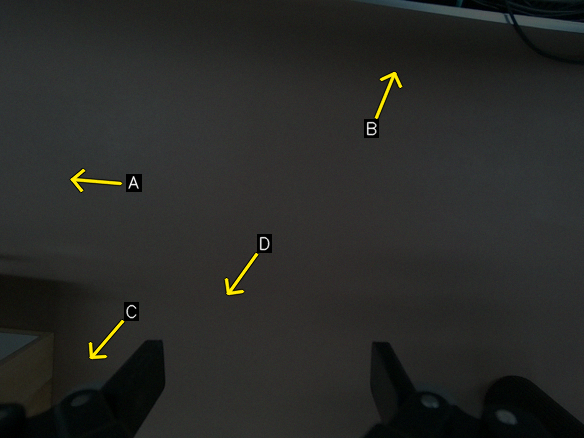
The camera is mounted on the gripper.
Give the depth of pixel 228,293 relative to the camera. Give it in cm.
54.9 centimetres.
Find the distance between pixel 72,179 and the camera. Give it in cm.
52.9 centimetres.
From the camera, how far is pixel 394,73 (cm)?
52.2 centimetres.
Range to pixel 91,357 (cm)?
55.6 centimetres.
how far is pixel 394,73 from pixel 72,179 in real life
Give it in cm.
50.9 centimetres.
